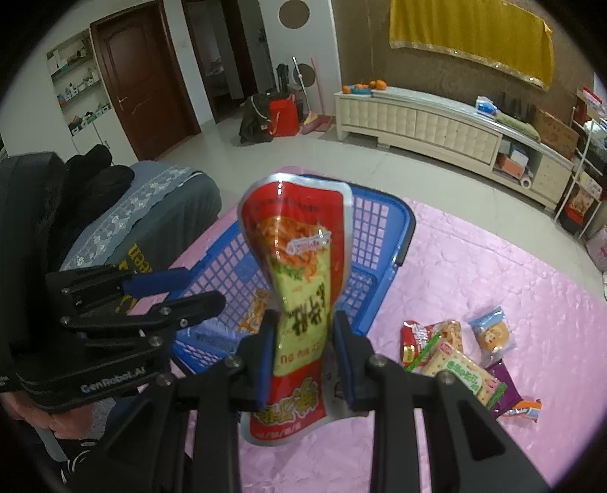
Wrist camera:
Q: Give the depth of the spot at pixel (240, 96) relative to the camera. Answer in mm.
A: Approx. 2945 millimetres.
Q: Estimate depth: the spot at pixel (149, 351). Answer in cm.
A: Approx. 8 centimetres.
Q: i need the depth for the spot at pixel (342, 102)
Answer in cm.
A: Approx. 132 centimetres.
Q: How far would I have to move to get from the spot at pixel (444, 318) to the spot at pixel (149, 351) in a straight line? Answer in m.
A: Approx. 0.33 metres.
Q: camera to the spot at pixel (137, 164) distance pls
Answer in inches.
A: Approx. 36 inches.
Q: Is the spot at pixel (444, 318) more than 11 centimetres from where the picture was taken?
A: Yep.
